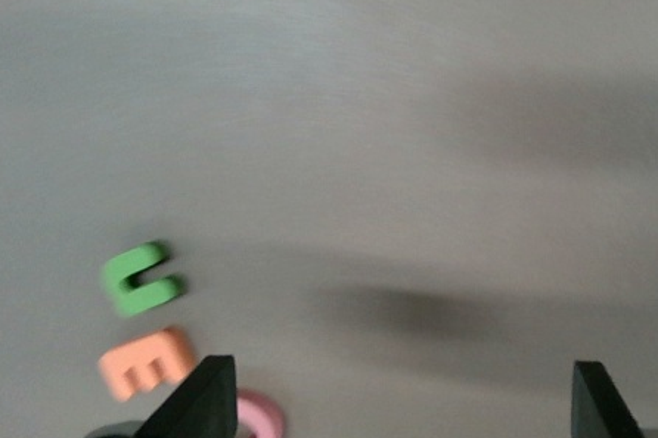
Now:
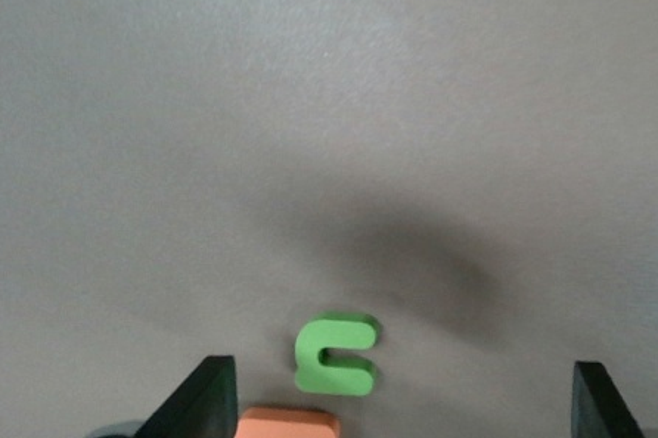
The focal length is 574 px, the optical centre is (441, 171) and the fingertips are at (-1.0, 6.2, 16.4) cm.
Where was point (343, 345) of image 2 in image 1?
[132, 269]
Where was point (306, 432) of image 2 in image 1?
[152, 343]
